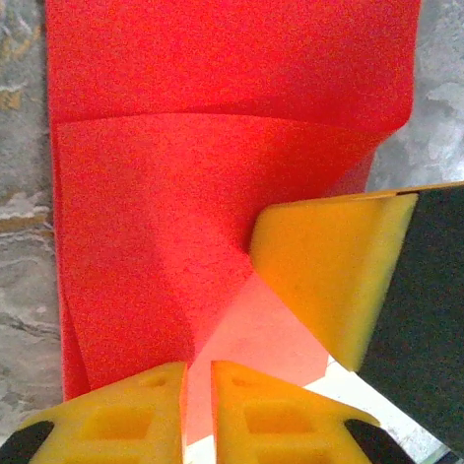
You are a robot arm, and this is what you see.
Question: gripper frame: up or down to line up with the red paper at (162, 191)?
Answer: up

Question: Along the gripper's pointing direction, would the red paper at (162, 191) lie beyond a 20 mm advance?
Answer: no

